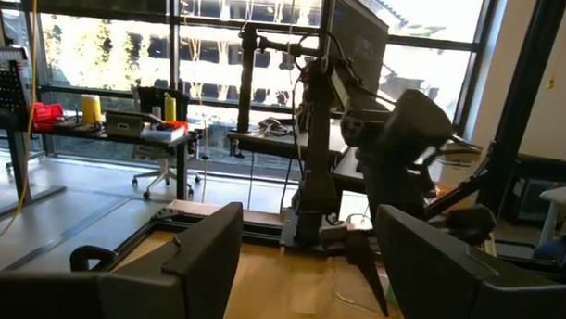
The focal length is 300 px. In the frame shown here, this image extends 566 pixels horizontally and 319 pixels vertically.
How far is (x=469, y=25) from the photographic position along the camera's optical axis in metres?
3.044

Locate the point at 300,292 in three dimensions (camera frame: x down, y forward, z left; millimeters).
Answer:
(246, 547, -33)

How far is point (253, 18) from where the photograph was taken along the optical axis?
3085 mm

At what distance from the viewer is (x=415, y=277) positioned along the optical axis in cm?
7.9

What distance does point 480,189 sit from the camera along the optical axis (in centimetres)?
60.7

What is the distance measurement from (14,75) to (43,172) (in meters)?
1.815

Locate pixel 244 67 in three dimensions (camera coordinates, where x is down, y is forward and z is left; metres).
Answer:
(-0.346, 1.133, 0.146)

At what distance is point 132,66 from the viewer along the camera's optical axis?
3.286 metres

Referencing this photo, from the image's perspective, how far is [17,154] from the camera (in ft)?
7.344

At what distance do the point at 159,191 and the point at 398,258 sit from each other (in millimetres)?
3179

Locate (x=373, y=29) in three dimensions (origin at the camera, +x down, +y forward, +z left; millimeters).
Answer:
(-502, 1158, -351)

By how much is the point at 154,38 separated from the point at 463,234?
11.616 feet

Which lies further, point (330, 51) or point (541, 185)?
point (541, 185)

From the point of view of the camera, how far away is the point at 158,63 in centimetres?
326.2

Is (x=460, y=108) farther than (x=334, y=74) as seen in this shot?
Yes

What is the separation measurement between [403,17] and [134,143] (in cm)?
282.9

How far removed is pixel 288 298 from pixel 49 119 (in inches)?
87.57

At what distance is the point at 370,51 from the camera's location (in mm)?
1163

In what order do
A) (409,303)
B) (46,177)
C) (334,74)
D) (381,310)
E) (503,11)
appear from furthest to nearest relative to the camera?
(46,177) → (503,11) → (334,74) → (381,310) → (409,303)

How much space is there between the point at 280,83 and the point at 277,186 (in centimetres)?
106.9

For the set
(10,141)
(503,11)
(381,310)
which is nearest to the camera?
(381,310)

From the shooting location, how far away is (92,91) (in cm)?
337.8

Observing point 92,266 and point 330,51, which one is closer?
point 92,266
